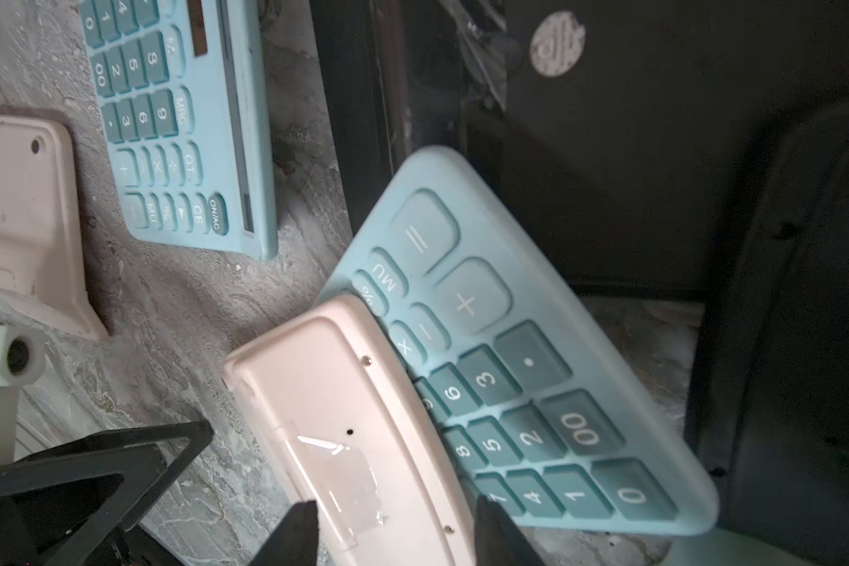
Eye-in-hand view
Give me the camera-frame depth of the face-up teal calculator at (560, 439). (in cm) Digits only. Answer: 10.3
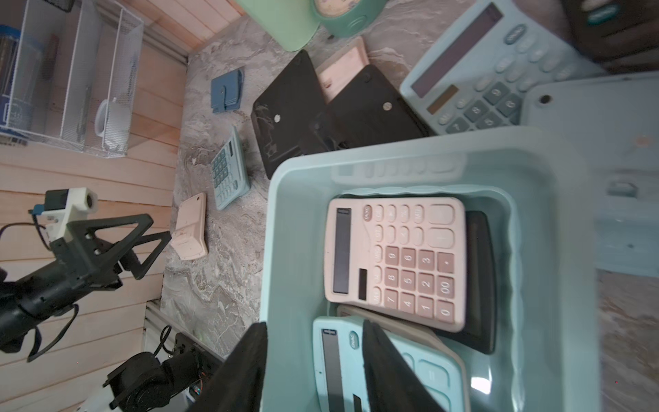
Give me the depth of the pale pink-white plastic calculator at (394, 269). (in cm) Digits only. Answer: 24.8
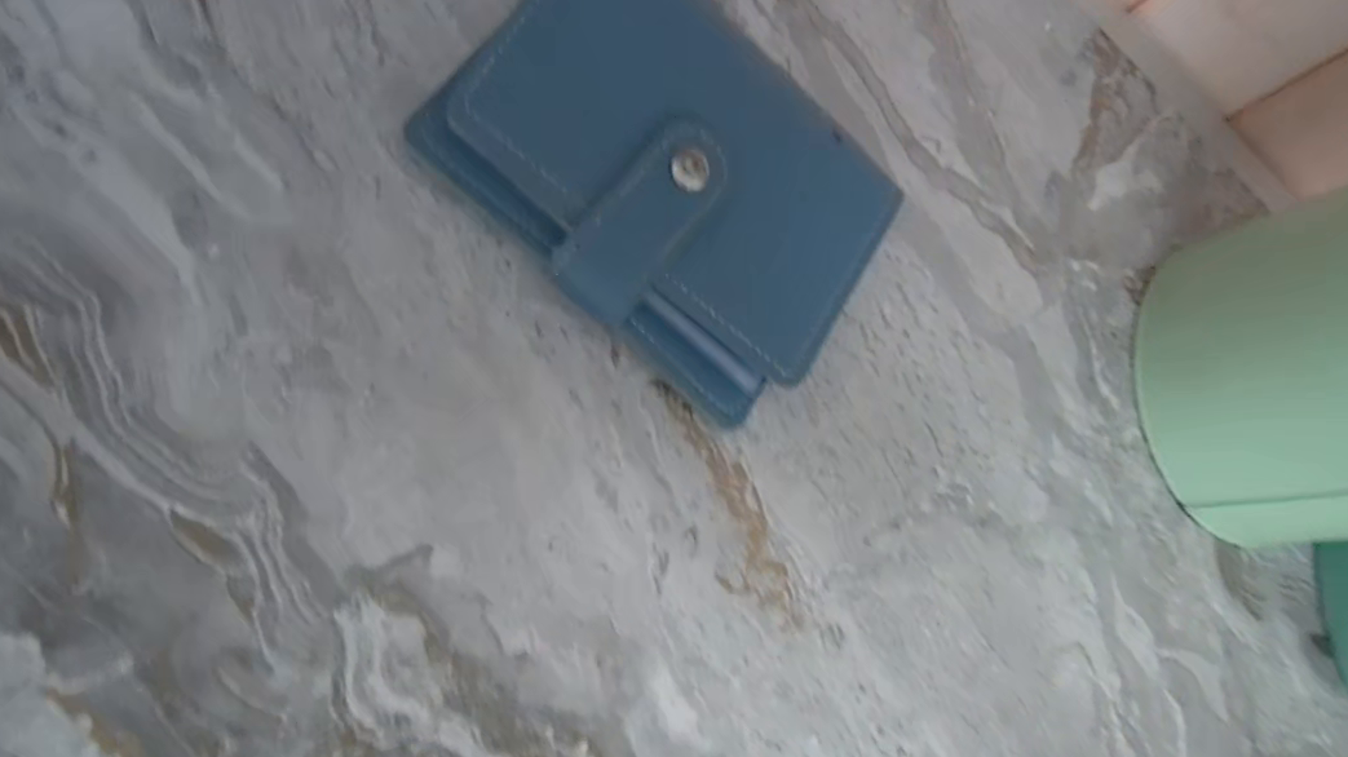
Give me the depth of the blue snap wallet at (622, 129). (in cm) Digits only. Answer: 20.6
